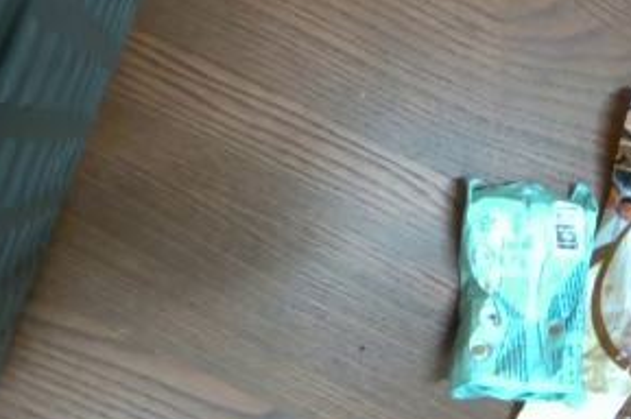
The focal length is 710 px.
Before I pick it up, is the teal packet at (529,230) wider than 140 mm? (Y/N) N
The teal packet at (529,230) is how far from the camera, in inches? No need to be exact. 15 in
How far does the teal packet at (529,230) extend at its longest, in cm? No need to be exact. 12 cm
